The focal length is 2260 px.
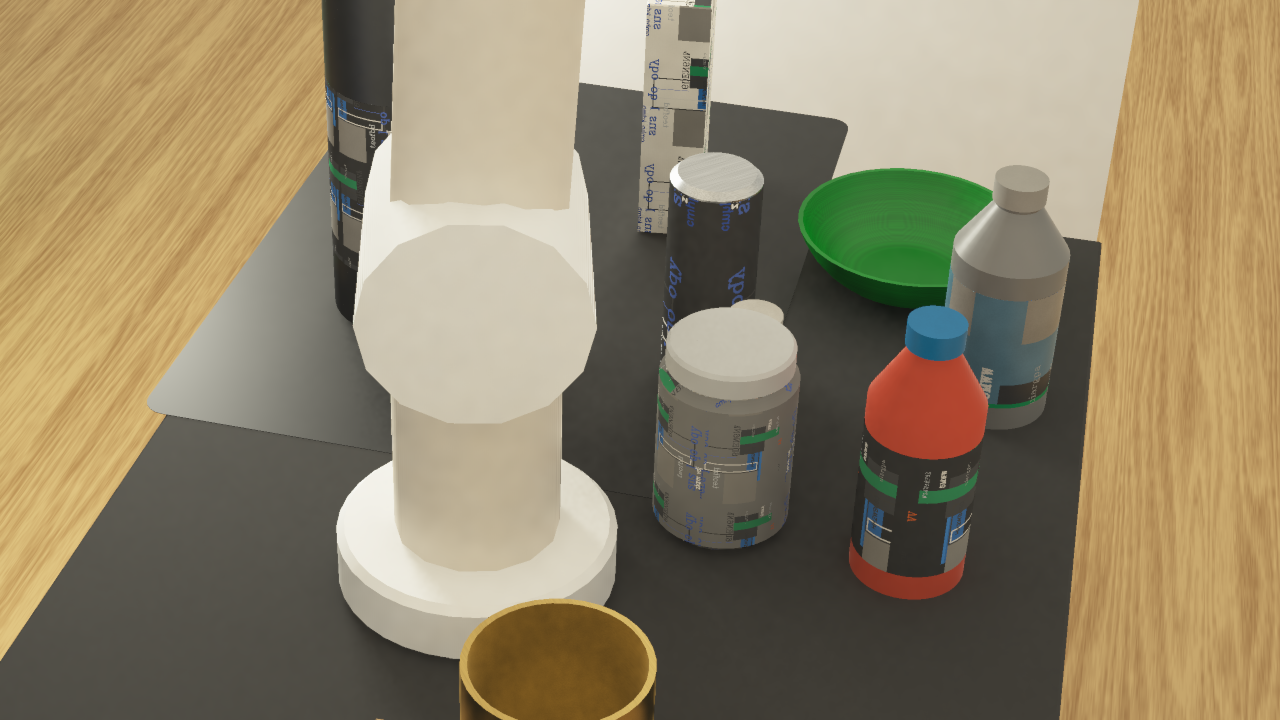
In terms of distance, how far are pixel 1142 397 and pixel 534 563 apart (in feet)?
5.634

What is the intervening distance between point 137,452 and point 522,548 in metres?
1.515

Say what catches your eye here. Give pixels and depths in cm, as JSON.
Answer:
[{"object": "jar", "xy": [725, 428], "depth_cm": 114.9}, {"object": "box", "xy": [673, 98], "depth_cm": 141.2}]

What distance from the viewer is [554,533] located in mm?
1149

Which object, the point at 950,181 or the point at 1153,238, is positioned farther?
the point at 1153,238

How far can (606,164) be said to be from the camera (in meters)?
1.541

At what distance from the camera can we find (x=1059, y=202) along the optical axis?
72.74 inches

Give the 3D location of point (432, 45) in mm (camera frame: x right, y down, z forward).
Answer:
(-89, -135, 970)

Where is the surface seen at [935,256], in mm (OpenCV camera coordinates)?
(190, -67, 1450)

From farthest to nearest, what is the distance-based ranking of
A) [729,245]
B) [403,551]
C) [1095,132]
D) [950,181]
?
[1095,132] → [950,181] → [729,245] → [403,551]

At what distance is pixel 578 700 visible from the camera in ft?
3.174

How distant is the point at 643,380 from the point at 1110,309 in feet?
5.451

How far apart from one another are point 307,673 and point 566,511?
0.517ft

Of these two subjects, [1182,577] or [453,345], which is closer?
[453,345]

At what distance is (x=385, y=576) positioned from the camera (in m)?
1.120

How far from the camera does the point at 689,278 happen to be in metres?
1.279

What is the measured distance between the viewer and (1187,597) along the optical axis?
2411mm

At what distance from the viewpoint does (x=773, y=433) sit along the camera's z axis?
3.807ft
